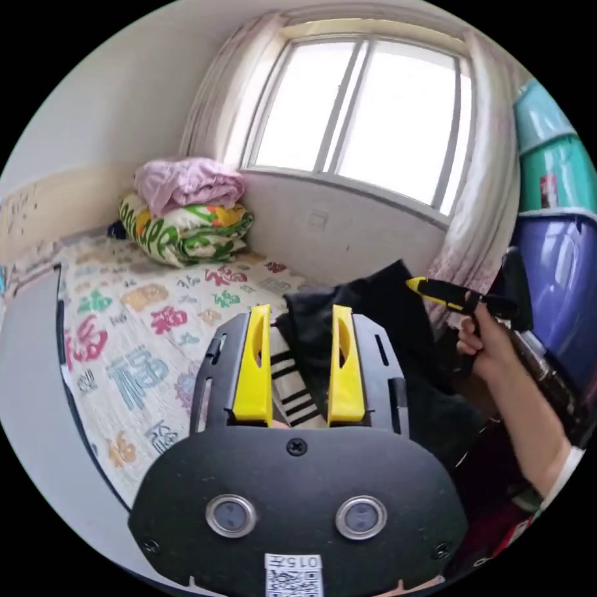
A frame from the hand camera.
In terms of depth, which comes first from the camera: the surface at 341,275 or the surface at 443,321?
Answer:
The surface at 443,321 is the nearer one.
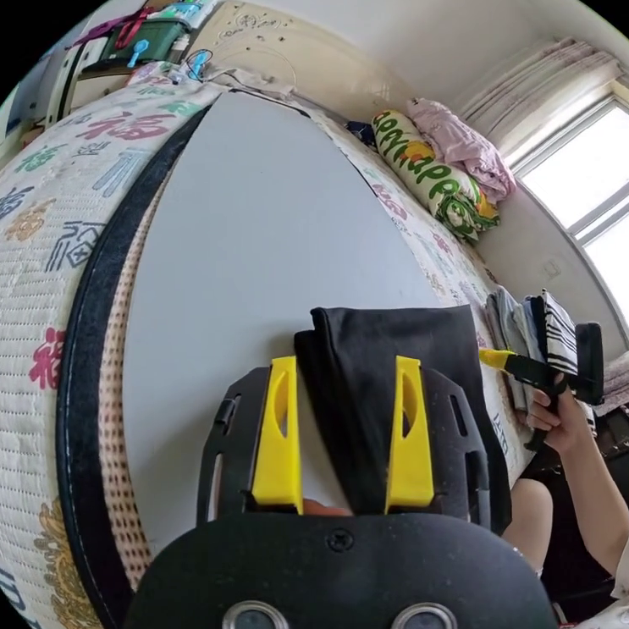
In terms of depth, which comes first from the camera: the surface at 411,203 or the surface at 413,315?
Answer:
The surface at 413,315 is the nearer one.
